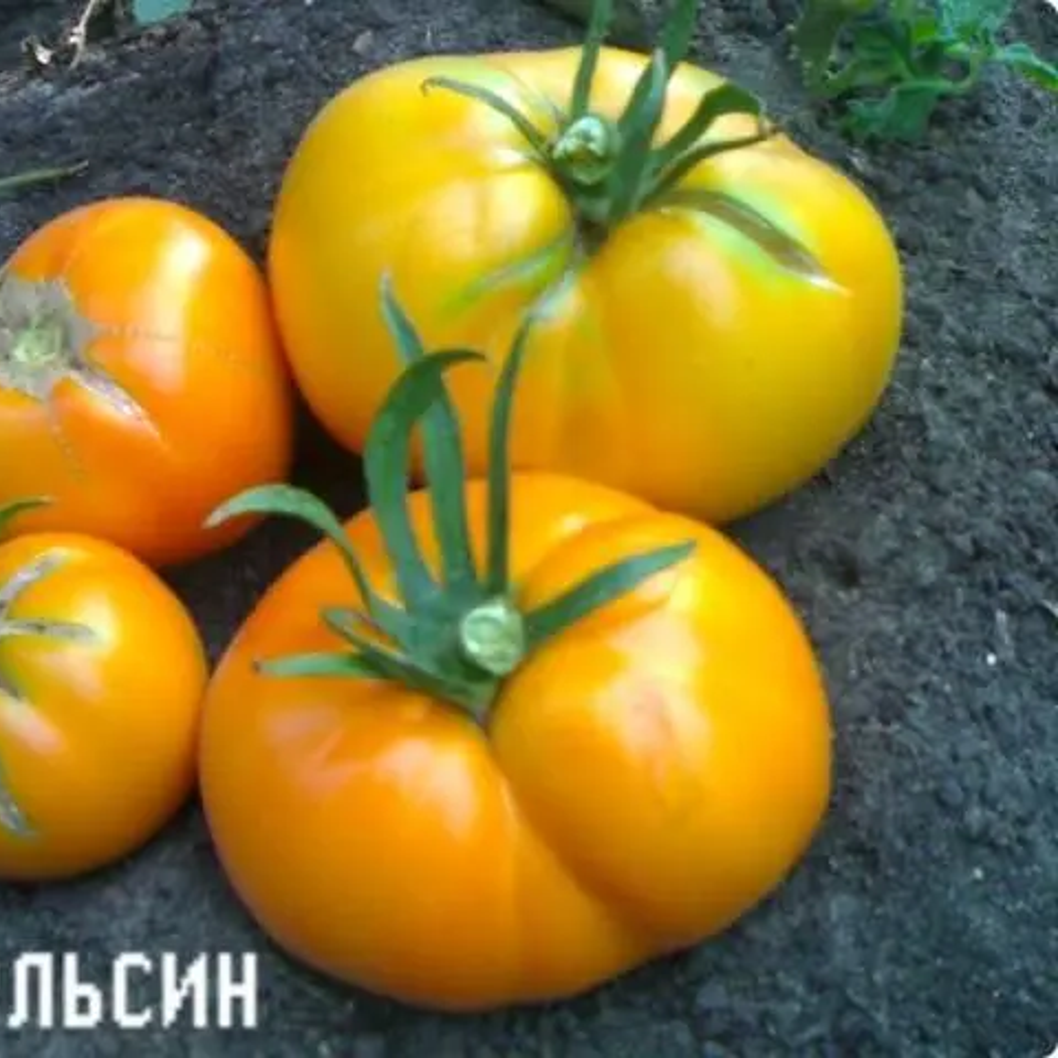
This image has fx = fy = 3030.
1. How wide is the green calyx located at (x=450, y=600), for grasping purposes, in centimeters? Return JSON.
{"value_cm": 7.5}
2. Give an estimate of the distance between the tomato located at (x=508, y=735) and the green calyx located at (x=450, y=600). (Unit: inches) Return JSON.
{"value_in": 0.9}
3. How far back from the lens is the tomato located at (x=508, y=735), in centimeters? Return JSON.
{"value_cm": 46.9}
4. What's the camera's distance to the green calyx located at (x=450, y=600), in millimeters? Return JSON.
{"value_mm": 472}
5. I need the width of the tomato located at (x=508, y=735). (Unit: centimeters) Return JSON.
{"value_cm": 9.9}
